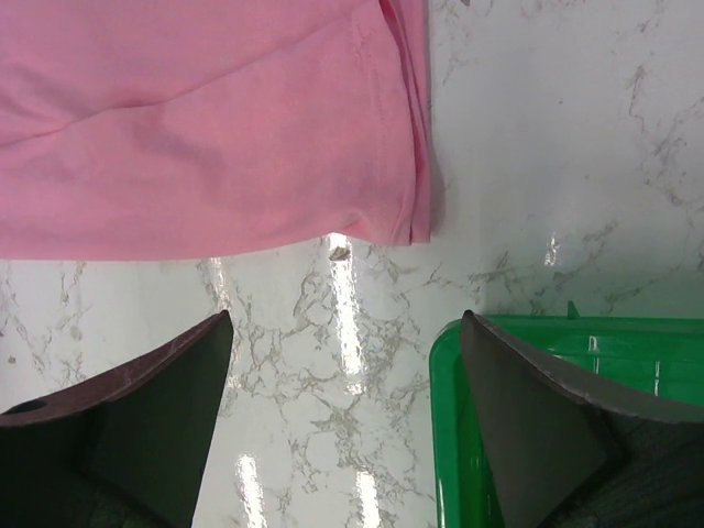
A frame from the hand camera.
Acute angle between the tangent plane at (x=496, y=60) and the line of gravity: 90°
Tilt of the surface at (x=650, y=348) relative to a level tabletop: 1°
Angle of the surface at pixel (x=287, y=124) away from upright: 90°
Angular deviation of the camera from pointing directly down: 22°
